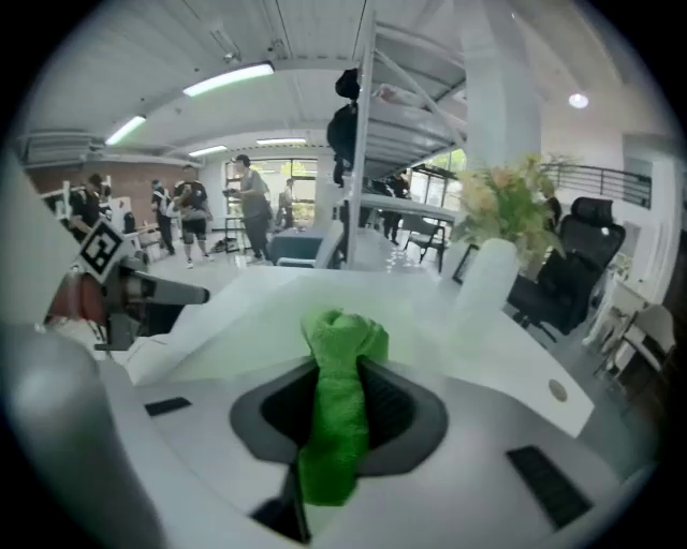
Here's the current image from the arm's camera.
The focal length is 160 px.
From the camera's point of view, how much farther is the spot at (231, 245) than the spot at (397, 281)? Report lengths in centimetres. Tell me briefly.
253.5 cm farther.
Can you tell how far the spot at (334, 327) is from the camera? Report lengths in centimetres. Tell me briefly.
9.5 cm, roughly.
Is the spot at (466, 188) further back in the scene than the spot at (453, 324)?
no
